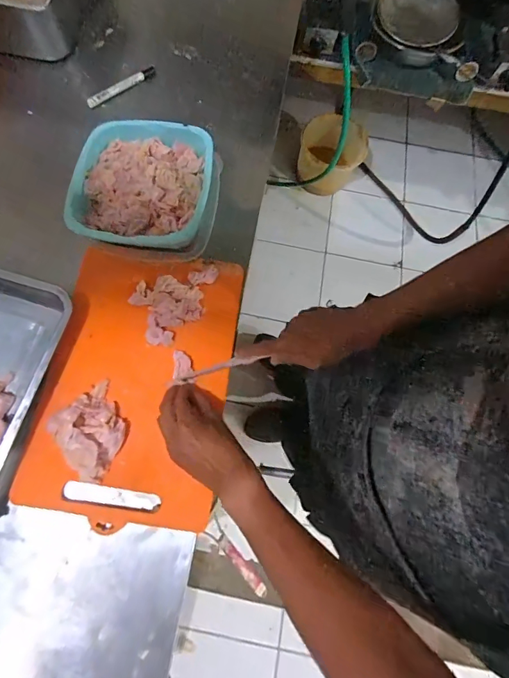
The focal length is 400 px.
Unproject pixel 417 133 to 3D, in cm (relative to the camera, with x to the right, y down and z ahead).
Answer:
(71.3, -90.3, 159.7)

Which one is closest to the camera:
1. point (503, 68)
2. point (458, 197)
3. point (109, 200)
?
point (109, 200)

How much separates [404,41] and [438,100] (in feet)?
0.646

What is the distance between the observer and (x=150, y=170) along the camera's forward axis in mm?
539

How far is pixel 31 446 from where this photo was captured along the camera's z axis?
556 millimetres

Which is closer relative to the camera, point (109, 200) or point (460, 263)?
point (460, 263)

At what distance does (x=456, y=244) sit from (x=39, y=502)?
4.685 feet

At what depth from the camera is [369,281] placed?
1.533m

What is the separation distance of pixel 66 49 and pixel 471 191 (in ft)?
5.041

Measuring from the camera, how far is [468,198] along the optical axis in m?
1.563

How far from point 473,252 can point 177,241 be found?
0.375 m

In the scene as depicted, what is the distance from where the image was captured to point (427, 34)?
873mm

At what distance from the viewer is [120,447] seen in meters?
0.549

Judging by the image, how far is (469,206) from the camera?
1.581 meters

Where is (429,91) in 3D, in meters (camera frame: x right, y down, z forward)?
(0.482, -0.679, 0.977)

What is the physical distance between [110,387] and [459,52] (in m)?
1.076

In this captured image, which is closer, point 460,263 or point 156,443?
point 460,263

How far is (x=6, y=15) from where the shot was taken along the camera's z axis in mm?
566

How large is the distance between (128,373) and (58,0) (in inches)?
26.63

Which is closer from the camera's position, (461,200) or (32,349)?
(32,349)

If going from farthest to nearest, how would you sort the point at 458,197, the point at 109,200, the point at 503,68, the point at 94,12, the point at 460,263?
the point at 458,197
the point at 503,68
the point at 94,12
the point at 109,200
the point at 460,263

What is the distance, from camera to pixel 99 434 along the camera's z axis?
540 mm

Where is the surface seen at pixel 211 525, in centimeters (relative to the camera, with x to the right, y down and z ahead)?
(-5.7, 21.9, 56.9)
